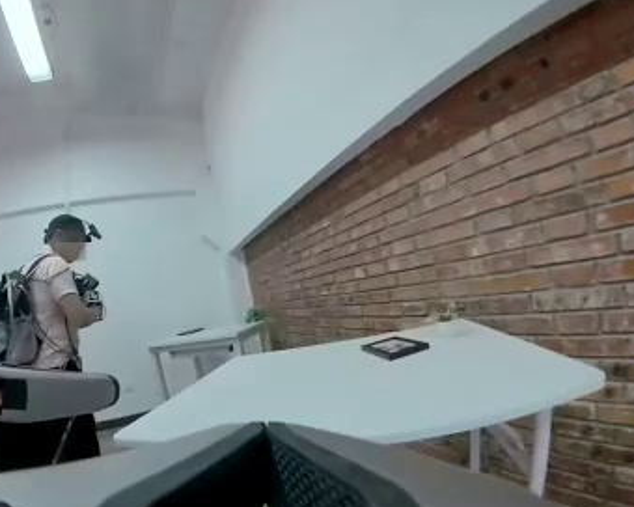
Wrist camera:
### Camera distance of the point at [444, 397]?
~14.5 inches

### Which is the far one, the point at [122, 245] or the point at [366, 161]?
the point at [122, 245]

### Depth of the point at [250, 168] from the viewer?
~73.7 inches

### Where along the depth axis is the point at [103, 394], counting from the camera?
~5.3 inches

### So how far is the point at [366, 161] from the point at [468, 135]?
~18.0 inches

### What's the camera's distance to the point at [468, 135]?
~31.3 inches

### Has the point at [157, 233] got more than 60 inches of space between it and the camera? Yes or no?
yes

